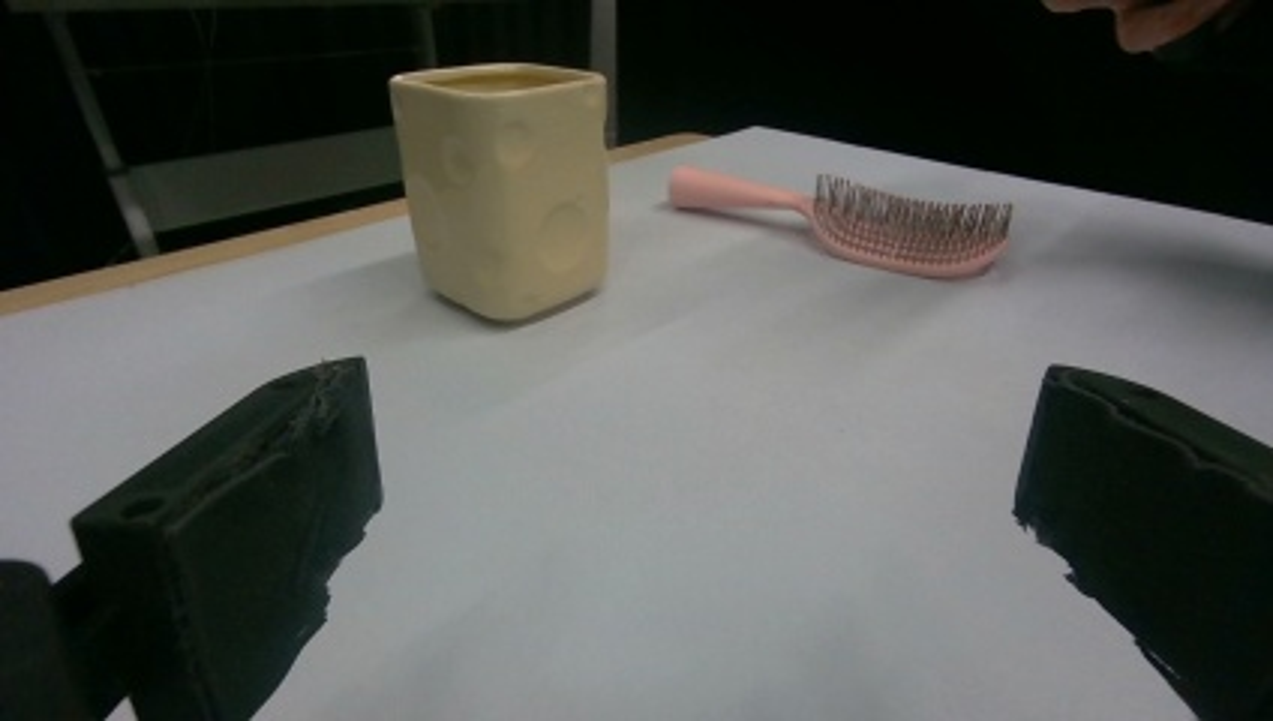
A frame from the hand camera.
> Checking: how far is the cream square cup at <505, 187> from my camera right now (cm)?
28.2 cm or so.
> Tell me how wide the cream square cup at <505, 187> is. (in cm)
Around 9.8 cm, I'd say.
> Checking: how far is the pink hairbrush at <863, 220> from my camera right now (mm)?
The camera is 419 mm from the pink hairbrush at <863, 220>.
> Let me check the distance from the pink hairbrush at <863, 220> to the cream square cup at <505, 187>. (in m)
approx 0.246 m
